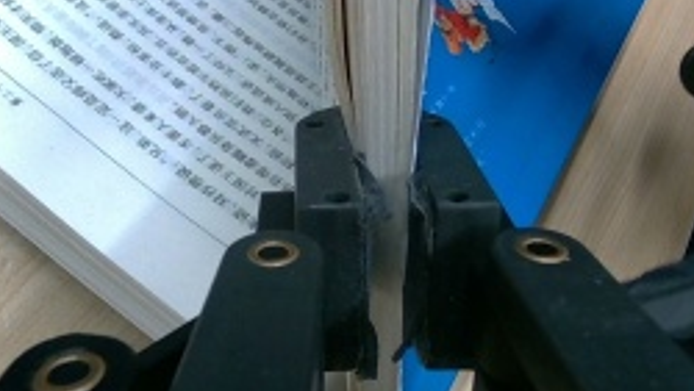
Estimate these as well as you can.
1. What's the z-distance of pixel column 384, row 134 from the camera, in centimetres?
9.5 cm
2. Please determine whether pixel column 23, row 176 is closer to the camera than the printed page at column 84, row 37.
yes
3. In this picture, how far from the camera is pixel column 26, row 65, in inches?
6.4 in
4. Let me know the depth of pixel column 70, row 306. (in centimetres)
15.9 cm
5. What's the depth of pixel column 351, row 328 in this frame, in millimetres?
89 mm
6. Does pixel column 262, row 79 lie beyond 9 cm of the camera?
yes
